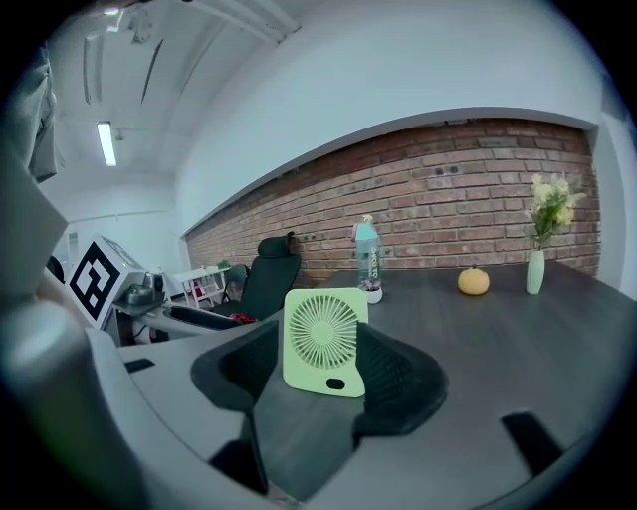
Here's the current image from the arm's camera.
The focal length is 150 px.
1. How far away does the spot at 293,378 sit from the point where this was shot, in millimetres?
approximately 196 mm
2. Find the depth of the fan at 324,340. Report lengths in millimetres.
approximately 200 mm
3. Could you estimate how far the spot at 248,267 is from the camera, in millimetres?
approximately 1447 mm
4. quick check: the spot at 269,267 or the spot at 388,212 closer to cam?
the spot at 388,212
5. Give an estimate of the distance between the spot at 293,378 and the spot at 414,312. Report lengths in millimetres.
approximately 331 mm
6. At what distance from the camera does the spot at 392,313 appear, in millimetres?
approximately 362 mm
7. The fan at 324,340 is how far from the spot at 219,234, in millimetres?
approximately 2013 mm
